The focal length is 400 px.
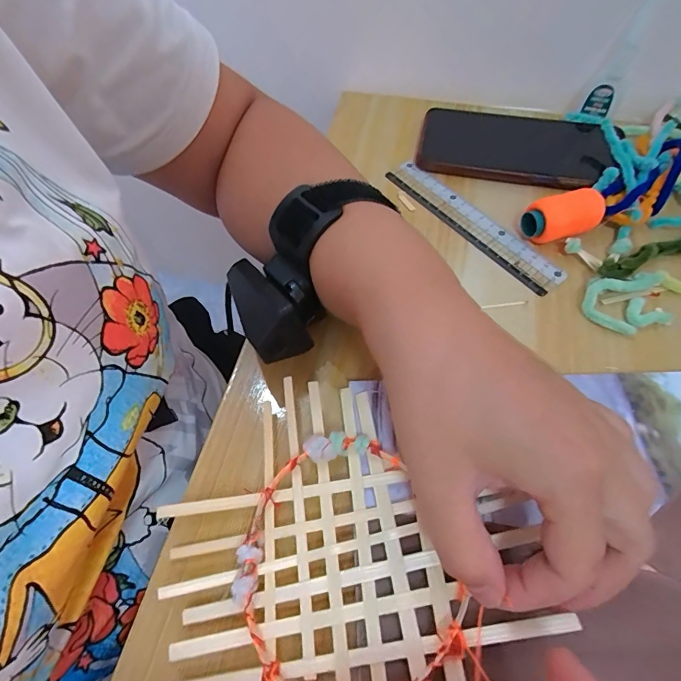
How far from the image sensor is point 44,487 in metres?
0.153

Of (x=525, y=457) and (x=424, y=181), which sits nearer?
(x=525, y=457)

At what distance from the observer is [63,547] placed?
6.16 inches

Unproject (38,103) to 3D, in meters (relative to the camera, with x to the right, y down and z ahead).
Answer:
(-0.119, -0.094, 0.159)

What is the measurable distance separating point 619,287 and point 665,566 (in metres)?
0.162

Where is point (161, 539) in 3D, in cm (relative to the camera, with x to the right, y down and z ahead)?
(-10.5, 11.7, 23.6)

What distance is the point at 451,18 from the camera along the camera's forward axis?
1.223 feet

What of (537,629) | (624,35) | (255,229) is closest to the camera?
(537,629)

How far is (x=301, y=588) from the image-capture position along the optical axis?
183mm

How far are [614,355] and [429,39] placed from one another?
38.4 centimetres

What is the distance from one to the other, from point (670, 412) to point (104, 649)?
32.9 cm

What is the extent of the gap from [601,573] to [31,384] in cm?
22.7

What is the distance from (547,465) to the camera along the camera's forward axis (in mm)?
133

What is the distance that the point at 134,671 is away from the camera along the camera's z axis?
0.176 metres

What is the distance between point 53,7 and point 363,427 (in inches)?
9.03

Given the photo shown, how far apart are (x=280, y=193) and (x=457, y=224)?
146 millimetres

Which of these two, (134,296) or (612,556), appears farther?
(134,296)

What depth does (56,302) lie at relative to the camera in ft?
0.488

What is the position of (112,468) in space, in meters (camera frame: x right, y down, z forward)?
(-0.101, 0.057, 0.177)

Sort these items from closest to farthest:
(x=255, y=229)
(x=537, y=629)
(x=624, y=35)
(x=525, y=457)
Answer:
1. (x=525, y=457)
2. (x=537, y=629)
3. (x=255, y=229)
4. (x=624, y=35)

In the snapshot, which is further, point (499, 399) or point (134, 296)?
point (134, 296)

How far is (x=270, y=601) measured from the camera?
18.1 cm

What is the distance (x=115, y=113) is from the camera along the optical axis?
0.677 feet
